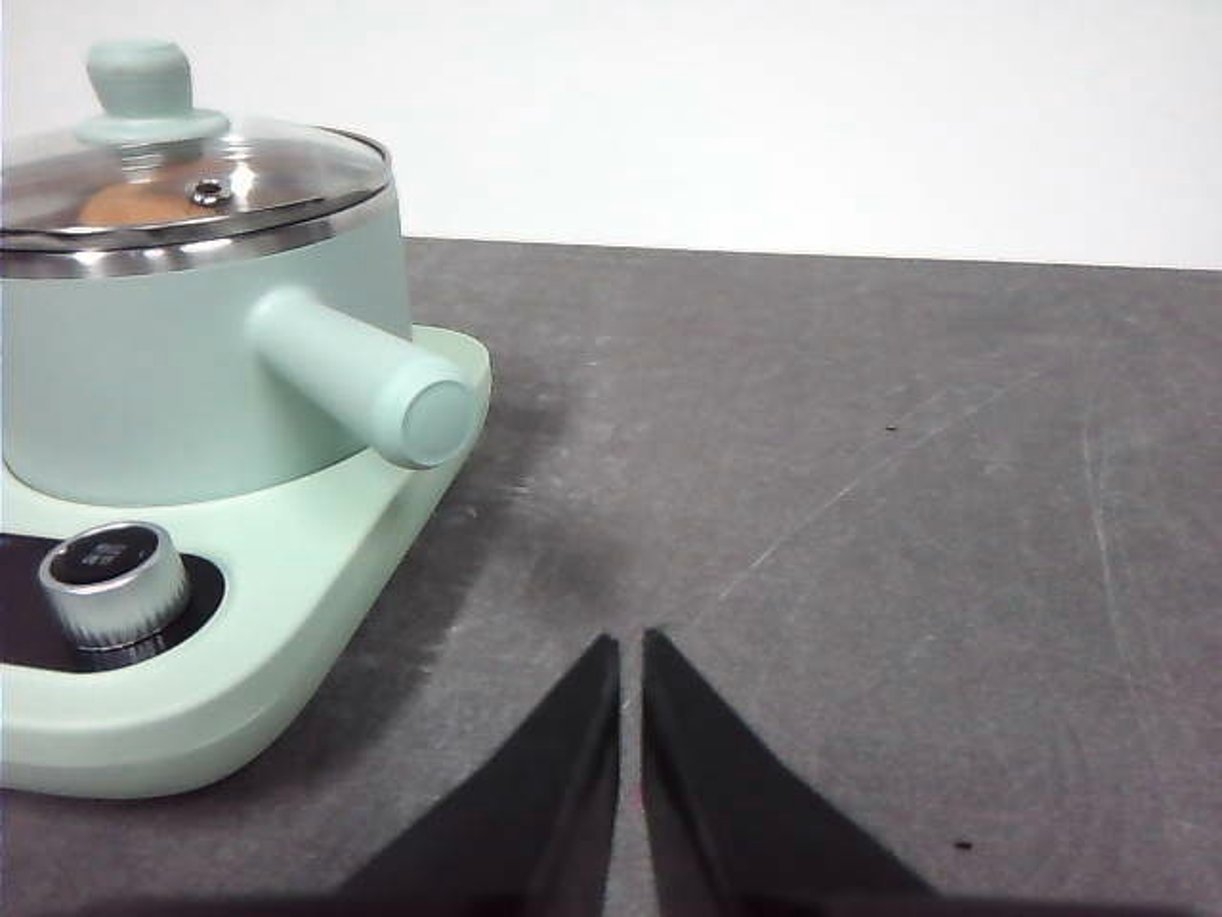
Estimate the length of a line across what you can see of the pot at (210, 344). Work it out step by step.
Actual size ≈ 13.4 cm
Opposite edges: (233, 119), (241, 491)
Size in the image = √((241 - 233)² + (491 - 119)²) = 372 px
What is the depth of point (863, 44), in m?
0.621
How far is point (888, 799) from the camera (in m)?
0.256
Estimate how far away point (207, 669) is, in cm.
22.5
